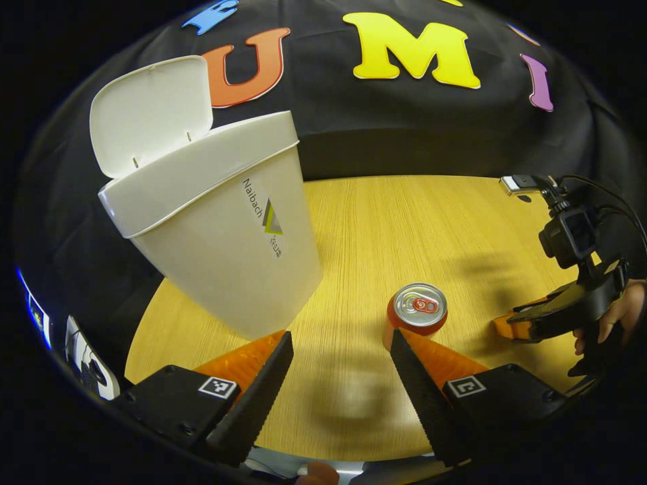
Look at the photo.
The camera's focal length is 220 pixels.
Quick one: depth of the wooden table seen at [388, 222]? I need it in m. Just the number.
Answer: 0.423
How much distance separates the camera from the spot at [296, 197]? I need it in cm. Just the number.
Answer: 23.3
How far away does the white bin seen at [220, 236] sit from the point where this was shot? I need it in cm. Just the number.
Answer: 16.2
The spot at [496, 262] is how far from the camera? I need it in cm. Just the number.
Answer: 28.4
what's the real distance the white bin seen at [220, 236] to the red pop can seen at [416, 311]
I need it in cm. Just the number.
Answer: 18.1
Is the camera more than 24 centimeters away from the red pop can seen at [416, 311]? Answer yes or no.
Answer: No
